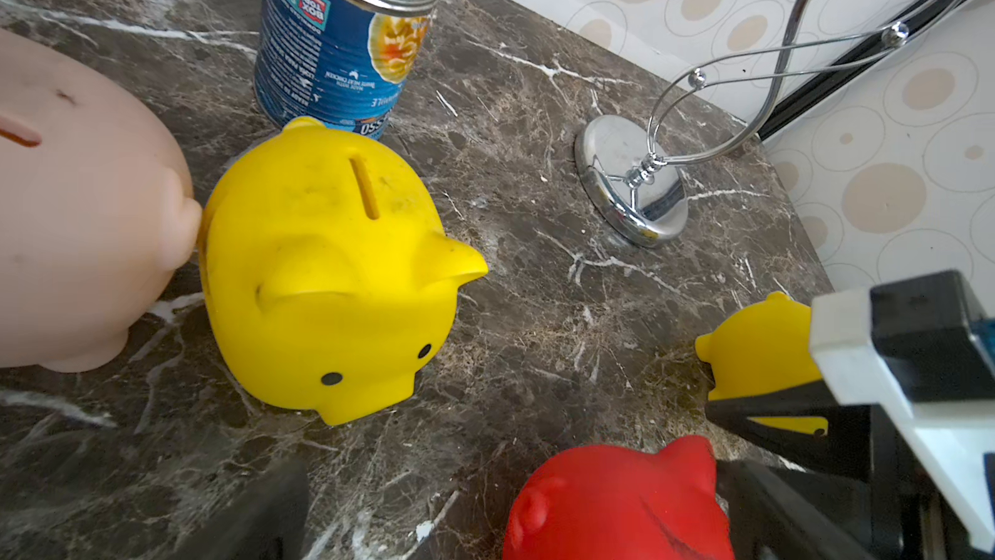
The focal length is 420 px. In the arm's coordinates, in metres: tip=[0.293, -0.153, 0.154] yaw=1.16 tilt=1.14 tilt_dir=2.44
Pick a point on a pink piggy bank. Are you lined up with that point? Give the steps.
Pink piggy bank: pixel (29, 197)
Where the gripper would land if lowered vertically: (350, 516)
Offset right in the picture ≈ -0.122 m
Offset up in the picture ≈ 0.065 m
Picture right, in the arm's axes = (cos(yaw), sin(yaw)) = (cos(1.16), sin(1.16)) = (0.399, 0.917)
Picture up, in the arm's axes = (-sin(yaw), cos(yaw)) = (-0.917, 0.399)
Move = offset right × picture right + offset up × picture up = -0.122 × (0.399, 0.917) + 0.065 × (-0.917, 0.399) = (-0.108, -0.086) m
New position = tip + move = (0.293, -0.153) + (-0.108, -0.086) = (0.185, -0.239) m
Length of the move = √((-0.108)² + (-0.086)²) = 0.138 m
Lined up (within 0.02 m)? 0.138 ≥ 0.02, so no
